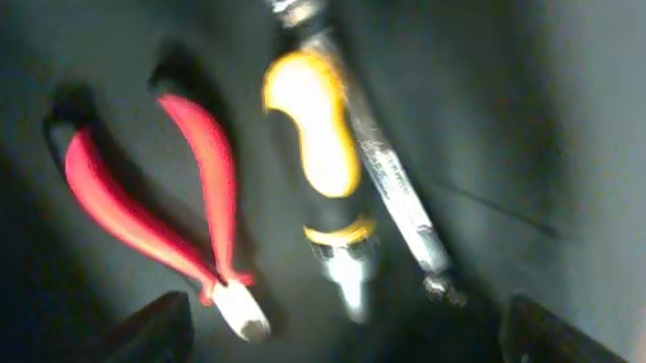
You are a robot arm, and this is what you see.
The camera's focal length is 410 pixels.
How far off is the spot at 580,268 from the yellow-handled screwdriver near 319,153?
Straight line: 18.3 cm.

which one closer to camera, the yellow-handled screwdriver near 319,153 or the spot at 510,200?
The nearer one is the yellow-handled screwdriver near 319,153.

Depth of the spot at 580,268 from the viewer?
It's about 22.9 cm away.

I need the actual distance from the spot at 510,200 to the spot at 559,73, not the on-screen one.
I'd say 6.7 cm.

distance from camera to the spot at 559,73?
It's about 19.2 cm away.

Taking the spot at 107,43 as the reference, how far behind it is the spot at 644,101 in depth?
Roughly 7.1 cm farther from the camera.

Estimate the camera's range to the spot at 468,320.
I'd estimate 21.3 cm.

